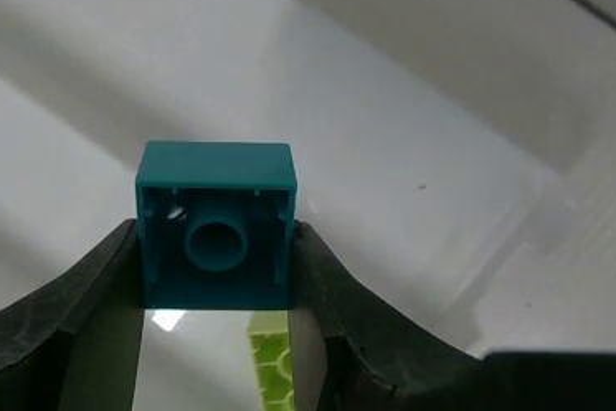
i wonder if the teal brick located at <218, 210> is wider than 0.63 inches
Yes.
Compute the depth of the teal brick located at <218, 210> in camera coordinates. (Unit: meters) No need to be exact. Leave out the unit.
0.13
